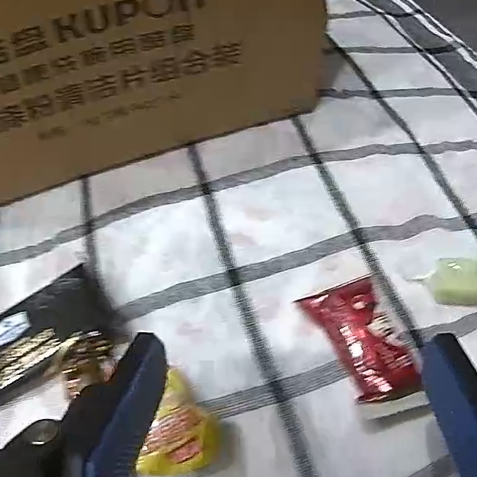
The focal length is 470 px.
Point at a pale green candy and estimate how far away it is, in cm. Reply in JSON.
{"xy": [458, 281], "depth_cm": 19.1}
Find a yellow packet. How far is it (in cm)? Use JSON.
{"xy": [183, 436], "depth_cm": 14.2}
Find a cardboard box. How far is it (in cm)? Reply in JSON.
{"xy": [47, 24], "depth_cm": 15.7}
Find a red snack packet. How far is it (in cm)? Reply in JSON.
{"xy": [347, 312], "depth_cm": 17.2}
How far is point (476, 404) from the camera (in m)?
0.083
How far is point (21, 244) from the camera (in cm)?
20.5
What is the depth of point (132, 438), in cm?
8.4
